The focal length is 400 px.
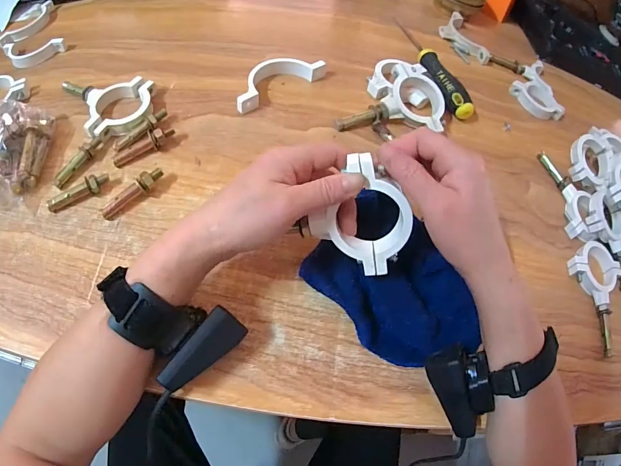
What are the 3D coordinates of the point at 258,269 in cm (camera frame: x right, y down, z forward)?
(-4.2, 3.0, 31.9)

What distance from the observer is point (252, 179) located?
236mm

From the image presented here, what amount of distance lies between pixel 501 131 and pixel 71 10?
25.78 inches

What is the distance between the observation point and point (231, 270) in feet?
1.03

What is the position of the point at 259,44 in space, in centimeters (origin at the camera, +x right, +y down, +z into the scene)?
(-5.5, -23.8, 45.5)

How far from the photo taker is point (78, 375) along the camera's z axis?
210 millimetres

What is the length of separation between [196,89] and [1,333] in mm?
323

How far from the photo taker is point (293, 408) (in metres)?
0.27

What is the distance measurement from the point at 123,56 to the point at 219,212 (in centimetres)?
34.0

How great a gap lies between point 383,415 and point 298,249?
15.2cm

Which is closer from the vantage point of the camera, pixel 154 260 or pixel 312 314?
pixel 154 260

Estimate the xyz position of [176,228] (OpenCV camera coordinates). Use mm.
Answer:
(-82, -3, 233)

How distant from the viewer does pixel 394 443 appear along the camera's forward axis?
54.0 centimetres

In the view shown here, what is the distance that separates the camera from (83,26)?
1.504ft

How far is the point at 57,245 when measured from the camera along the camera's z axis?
0.30m

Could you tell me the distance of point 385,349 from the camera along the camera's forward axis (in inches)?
11.78

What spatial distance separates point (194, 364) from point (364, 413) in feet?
0.44

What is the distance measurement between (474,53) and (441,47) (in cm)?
5.7

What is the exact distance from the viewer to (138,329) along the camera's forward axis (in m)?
0.23

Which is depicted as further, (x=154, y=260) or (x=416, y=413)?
(x=416, y=413)
